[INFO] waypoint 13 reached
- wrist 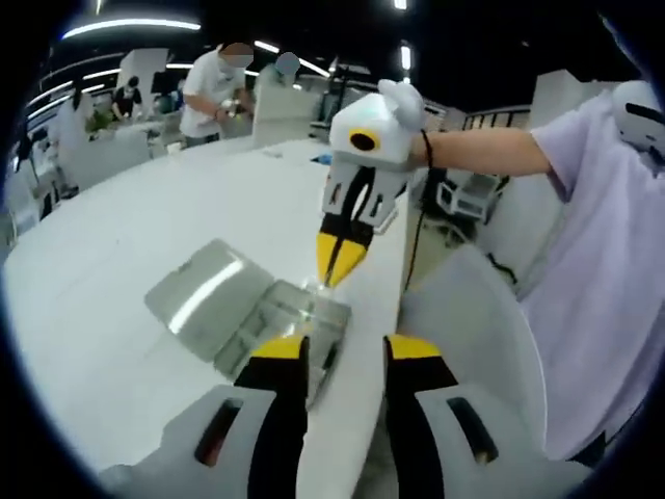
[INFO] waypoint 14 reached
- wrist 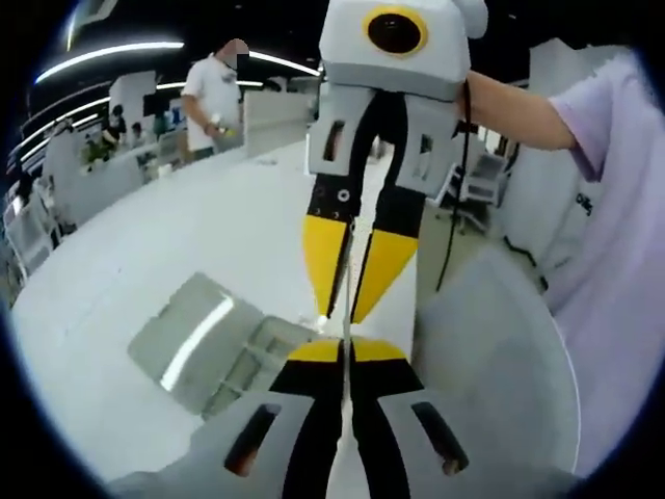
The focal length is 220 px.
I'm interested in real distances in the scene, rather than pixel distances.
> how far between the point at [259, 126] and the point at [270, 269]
The direct distance between the point at [259, 126] and the point at [270, 269] works out to 97.1 centimetres.
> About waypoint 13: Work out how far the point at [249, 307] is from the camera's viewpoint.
Along the camera's viewing axis, the point at [249, 307] is 26.4 centimetres out.
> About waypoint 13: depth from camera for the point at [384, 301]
From the look of it, the point at [384, 301] is 38.4 centimetres from the camera.
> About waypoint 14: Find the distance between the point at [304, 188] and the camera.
The camera is separated from the point at [304, 188] by 73.7 centimetres.
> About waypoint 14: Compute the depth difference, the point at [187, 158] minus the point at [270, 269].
The depth offset of the point at [187, 158] relative to the point at [270, 269] is 198.7 centimetres.
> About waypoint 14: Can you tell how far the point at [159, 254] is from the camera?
Seen from the camera, the point at [159, 254] lies at a depth of 38.0 centimetres.
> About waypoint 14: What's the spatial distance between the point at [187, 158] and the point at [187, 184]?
Going straight from the point at [187, 158] to the point at [187, 184] covers 242.0 centimetres.
